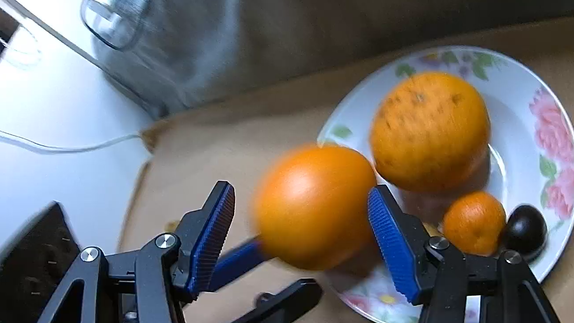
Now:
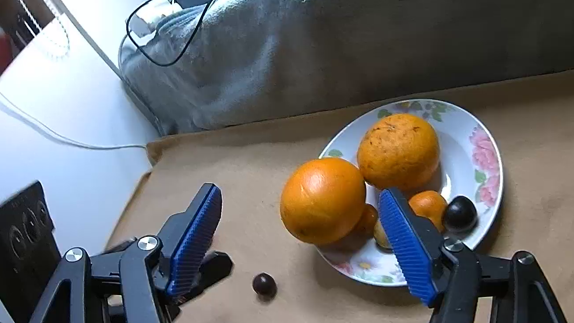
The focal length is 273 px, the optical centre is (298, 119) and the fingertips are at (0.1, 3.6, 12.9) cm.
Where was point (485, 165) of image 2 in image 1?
[555, 151]
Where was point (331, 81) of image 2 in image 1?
[323, 31]
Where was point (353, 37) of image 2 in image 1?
out of view
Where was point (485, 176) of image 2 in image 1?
[556, 168]
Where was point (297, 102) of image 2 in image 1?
[286, 63]
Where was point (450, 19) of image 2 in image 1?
out of view
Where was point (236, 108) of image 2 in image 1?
[215, 81]
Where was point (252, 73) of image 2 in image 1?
[221, 36]
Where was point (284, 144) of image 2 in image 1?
[281, 118]
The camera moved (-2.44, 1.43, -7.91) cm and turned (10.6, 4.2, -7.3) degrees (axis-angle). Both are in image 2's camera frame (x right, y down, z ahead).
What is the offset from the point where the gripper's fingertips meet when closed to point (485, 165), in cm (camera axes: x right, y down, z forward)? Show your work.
Same point in image 1: (555, 151)
Lens distortion: too large to triangulate
Depth ≈ 17.8 cm
Right of the camera ≈ 15.0 cm
Down from the camera ≈ 3.7 cm
From the fingertips = (right, down, depth) − fingertips = (15.0, 3.7, 17.8) − (0.1, 3.6, 12.9) = (14.9, 0.1, 4.9) cm
Would closing now pinch that exact spot? no
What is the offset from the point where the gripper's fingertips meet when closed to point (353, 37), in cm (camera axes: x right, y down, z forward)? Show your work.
Same point in image 1: out of view, so can't triangulate
Depth ≈ 24.5 cm
Right of the camera ≈ 5.2 cm
Down from the camera ≈ -7.7 cm
From the fingertips = (right, down, depth) − fingertips = (5.2, -7.7, 24.5) − (0.1, 3.6, 12.9) = (5.1, -11.3, 11.6) cm
Would closing now pinch that exact spot? no
